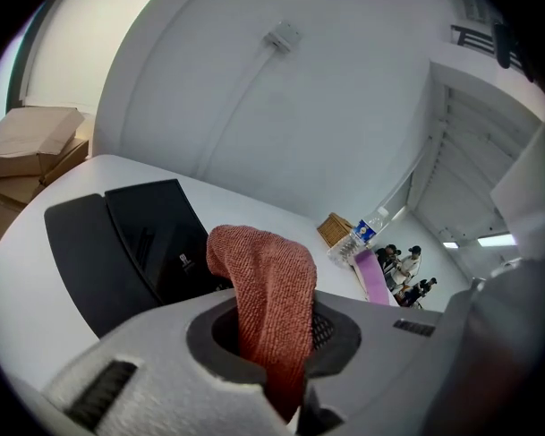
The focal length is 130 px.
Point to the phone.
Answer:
(135, 251)

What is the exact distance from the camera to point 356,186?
83.8 cm

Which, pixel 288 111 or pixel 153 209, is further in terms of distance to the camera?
pixel 288 111

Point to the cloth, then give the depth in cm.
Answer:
(267, 295), 7.6 cm

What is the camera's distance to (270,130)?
41.7 centimetres

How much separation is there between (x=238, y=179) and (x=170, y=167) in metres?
0.242

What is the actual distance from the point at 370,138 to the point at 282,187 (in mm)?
595

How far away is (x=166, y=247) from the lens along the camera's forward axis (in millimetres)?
87

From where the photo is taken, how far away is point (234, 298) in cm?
7.8

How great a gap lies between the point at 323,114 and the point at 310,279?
600 mm

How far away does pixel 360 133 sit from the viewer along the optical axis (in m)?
0.563

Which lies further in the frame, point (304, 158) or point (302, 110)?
point (304, 158)

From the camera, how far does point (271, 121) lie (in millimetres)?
397

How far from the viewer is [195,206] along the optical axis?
0.272 metres

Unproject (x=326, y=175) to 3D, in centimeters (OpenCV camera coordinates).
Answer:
(27.8, -21.8, 65.8)

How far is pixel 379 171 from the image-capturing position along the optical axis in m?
0.849

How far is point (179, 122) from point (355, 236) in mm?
610

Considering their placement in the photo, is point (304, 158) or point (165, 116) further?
point (304, 158)

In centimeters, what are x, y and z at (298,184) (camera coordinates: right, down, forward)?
(12.3, -15.7, 62.4)
